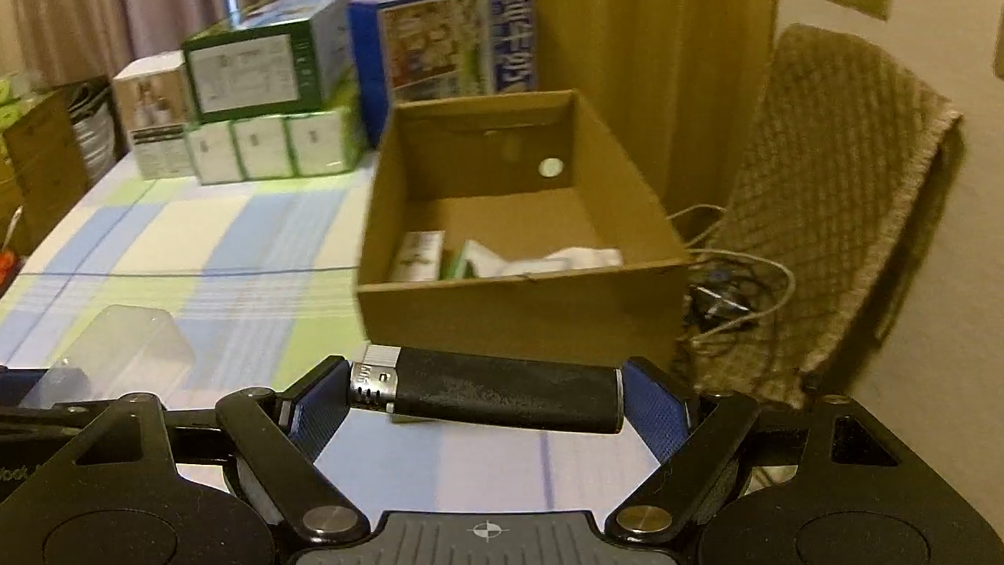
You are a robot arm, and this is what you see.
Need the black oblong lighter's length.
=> The longest visible dimension of the black oblong lighter is 7.0cm.
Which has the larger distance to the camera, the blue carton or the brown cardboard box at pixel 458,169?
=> From the camera's viewpoint, the farther of the blue carton and the brown cardboard box at pixel 458,169 is the blue carton.
